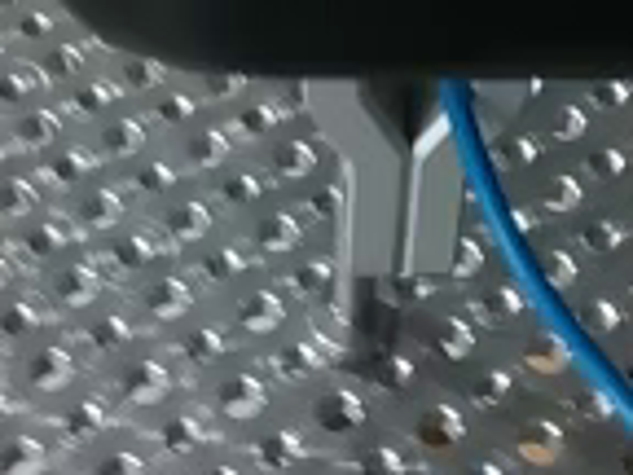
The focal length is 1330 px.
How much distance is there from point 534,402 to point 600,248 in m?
0.042

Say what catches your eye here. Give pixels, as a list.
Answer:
- blue cable [595, 367]

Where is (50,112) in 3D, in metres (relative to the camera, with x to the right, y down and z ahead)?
(-0.062, -0.029, 0.310)

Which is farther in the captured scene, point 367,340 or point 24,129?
point 24,129

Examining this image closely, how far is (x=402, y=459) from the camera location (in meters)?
0.265

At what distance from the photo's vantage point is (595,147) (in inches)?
11.91

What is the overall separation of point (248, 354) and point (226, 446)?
2.1 cm

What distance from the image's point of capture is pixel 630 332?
278mm

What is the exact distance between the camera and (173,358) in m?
0.277

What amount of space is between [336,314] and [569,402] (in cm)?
5.0

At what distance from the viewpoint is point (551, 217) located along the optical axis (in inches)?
11.52

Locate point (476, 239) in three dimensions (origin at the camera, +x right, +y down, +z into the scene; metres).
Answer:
(0.035, 0.000, 0.290)

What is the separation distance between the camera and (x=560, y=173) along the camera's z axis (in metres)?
0.299

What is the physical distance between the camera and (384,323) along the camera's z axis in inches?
10.86

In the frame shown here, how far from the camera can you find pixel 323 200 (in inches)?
11.75

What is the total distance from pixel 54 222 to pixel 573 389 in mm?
117
